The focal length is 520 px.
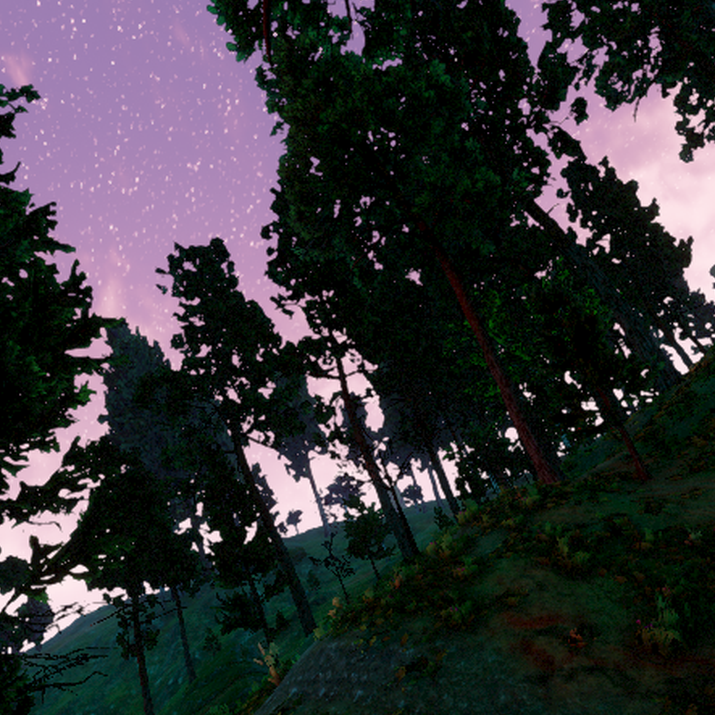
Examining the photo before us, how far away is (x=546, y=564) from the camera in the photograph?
26.2 feet

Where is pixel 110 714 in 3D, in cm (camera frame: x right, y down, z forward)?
(-2825, 4123, 5997)

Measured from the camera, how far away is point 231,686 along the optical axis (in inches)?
754

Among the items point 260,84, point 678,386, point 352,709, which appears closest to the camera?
point 352,709

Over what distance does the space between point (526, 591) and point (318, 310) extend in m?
30.4

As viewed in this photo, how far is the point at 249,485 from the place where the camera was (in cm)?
3629

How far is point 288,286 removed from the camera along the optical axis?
1524 inches

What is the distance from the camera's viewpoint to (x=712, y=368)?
706 inches

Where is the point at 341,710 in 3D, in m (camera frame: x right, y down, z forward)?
(-0.21, 4.82, 6.79)

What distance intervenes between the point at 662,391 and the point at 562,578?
18.7 metres

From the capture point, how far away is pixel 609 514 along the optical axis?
9.62m

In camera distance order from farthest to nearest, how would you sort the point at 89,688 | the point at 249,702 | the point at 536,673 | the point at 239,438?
the point at 89,688, the point at 239,438, the point at 249,702, the point at 536,673

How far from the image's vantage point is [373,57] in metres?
9.90

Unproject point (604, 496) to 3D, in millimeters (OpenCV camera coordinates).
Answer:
(5570, 3132, 10973)

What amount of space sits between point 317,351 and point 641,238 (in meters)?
35.0

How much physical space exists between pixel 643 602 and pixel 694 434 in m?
10.3

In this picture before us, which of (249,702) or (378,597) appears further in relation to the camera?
(249,702)

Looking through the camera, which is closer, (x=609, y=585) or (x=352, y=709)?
(x=352, y=709)

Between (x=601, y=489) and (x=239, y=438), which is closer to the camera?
(x=601, y=489)

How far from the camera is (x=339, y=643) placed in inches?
328

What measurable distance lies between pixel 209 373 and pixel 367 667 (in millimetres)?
42611

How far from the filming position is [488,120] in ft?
112

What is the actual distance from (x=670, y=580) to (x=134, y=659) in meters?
82.0
